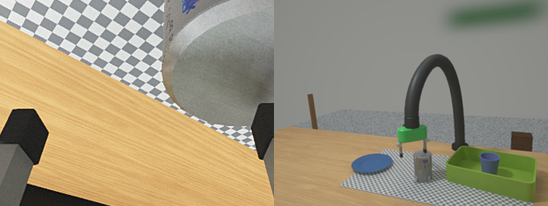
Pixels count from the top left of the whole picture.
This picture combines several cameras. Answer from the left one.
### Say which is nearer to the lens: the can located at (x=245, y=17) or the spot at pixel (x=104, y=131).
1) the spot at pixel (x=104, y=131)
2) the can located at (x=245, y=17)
2

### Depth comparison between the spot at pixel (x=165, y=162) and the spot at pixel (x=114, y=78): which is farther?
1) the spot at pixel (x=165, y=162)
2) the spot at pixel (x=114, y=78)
1

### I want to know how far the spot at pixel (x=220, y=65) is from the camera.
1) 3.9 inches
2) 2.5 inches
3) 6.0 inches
1

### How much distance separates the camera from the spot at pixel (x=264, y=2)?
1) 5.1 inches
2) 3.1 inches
2

